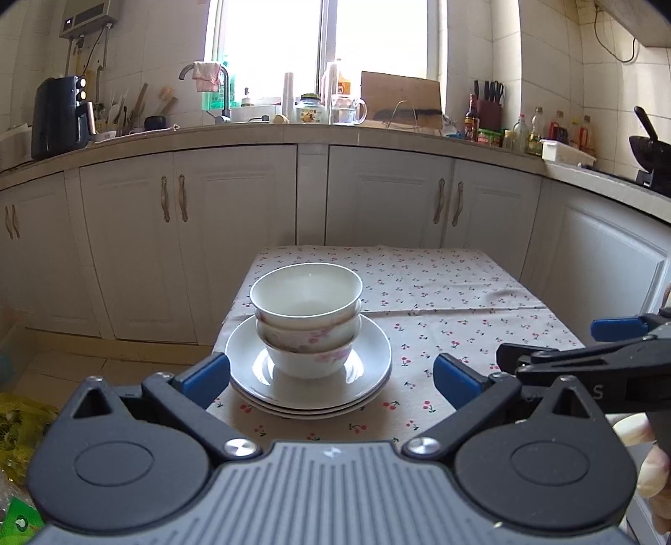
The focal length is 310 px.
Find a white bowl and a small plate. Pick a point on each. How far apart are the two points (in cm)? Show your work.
White bowl: pixel (310, 341), depth ≈ 27.4 cm
Small plate: pixel (255, 375), depth ≈ 31.9 cm
Gap in the image plane ≈ 8.0 cm
Depth gap = 31.9 - 27.4 = 4.5 cm
Distance = √(gap in the image plane² + depth gap²) = √(8.0² + 4.5²) = 9.2 cm
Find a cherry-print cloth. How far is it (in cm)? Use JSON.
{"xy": [434, 301], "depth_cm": 51.8}
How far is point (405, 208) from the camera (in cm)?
90.7
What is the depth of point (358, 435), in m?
0.28
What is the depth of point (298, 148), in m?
0.80
